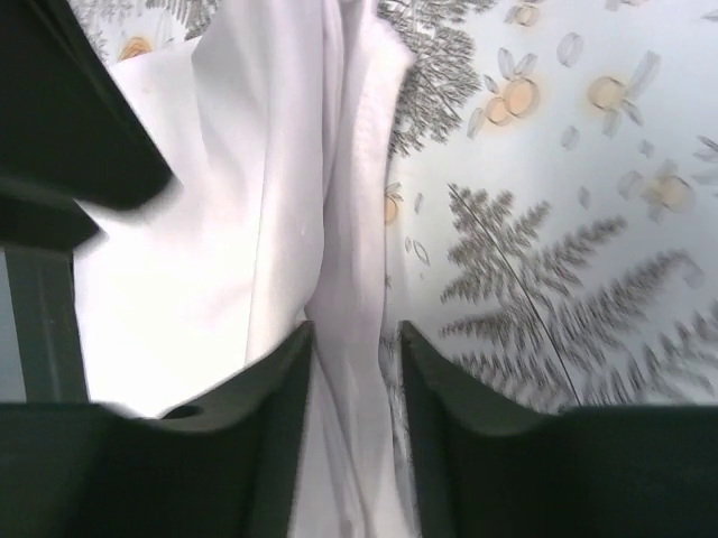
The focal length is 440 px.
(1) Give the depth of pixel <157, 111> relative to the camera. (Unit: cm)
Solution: 21.3 cm.
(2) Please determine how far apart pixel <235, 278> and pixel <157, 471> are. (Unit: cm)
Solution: 14.7 cm.
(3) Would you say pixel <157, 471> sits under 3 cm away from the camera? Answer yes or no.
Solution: No.
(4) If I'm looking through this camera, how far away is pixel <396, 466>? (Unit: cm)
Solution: 17.5 cm.
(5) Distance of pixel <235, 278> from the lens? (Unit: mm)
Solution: 187 mm.
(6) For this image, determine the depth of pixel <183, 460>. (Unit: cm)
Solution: 4.7 cm.
